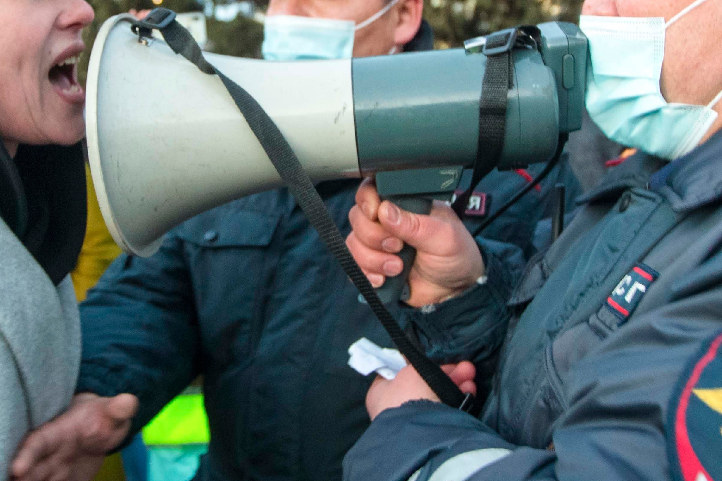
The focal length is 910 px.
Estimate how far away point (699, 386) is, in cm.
42.9
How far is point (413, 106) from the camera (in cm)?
61.1
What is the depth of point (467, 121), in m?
0.61
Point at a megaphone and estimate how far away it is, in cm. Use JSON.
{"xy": [319, 118], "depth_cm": 61.8}
